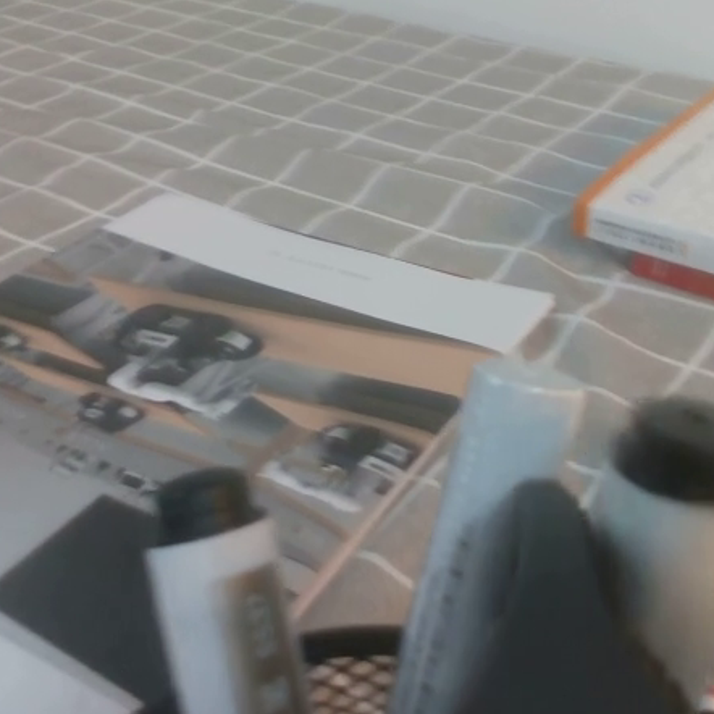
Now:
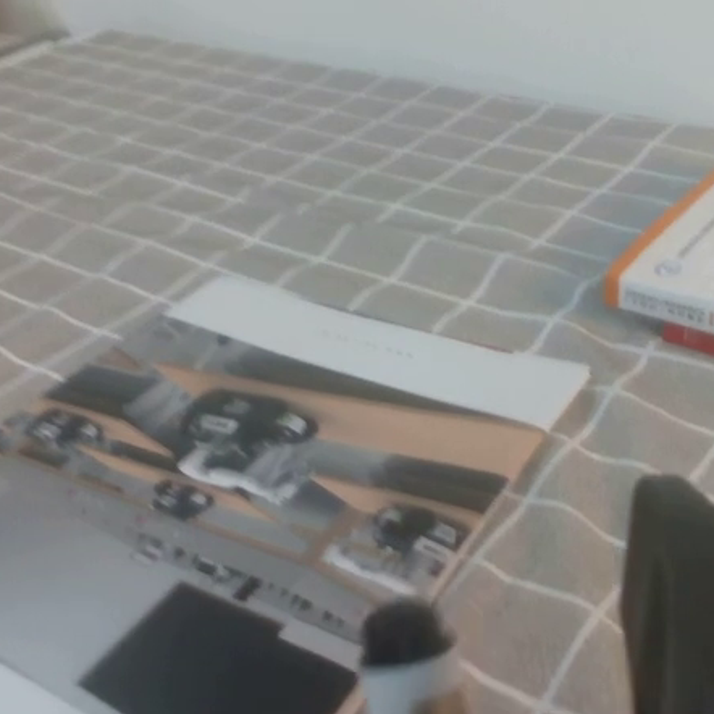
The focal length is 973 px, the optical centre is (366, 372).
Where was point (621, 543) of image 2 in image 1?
[580, 469]
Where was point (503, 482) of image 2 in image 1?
[458, 403]
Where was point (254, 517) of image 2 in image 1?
[188, 432]
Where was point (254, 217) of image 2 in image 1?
[206, 138]
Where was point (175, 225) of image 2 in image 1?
[120, 142]
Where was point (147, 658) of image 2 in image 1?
[60, 571]
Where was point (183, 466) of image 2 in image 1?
[113, 379]
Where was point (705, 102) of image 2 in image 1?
[679, 49]
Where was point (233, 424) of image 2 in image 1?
[172, 339]
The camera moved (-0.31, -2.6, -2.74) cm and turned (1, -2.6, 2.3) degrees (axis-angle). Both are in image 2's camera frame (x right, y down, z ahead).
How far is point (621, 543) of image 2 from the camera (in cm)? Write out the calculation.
Same point in image 1: (580, 469)
Lens distortion: small
Without the rotation = (580, 469) rotated by (-1, 2.6, -2.3) degrees = (631, 478)
Shift in y = 478 - 543 = -65 px
Pixels from centre = 478 - 372 = 106 px
Depth = (focal length × move down - pixels from centre × move ahead) / shift = (973 × (-2.6) - 106 × (-2.74)) / (-65) = (-2529.8 - (-290.44)) / (-65) = -2239.36 / (-65) = 34.5 cm
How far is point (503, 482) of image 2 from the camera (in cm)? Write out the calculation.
Same point in image 1: (458, 403)
Lens distortion: small
Without the rotation = (458, 403) rotated by (-1, 2.6, -2.3) degrees = (504, 416)
Shift in y = 416 - 482 = -66 px
Pixels from centre = 416 - 372 = 44 px
Depth = (focal length × move down - pixels from centre × move ahead) / shift = (973 × (-2.6) - 44 × (-2.74)) / (-66) = (-2529.8 - (-120.56)) / (-66) = -2409.24 / (-66) = 36.5 cm
